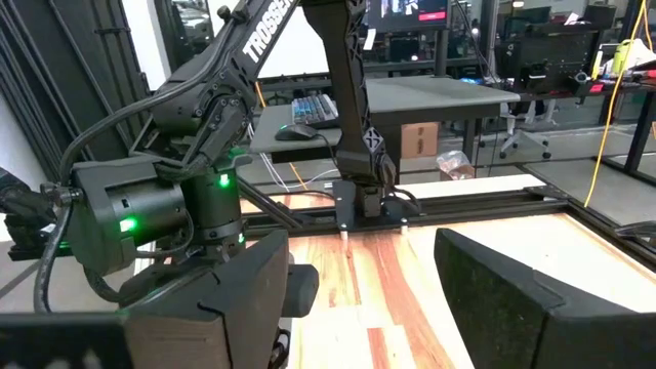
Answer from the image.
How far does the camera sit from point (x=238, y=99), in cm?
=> Depth: 26.4 centimeters.
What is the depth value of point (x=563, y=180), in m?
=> The camera is 2.734 meters from point (x=563, y=180).
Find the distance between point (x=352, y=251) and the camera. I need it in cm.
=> Depth: 54.1 centimeters.
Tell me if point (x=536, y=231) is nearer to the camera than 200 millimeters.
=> No
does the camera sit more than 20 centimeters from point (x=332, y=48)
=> Yes
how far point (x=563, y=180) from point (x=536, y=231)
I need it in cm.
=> Best guess: 268.5 centimeters.
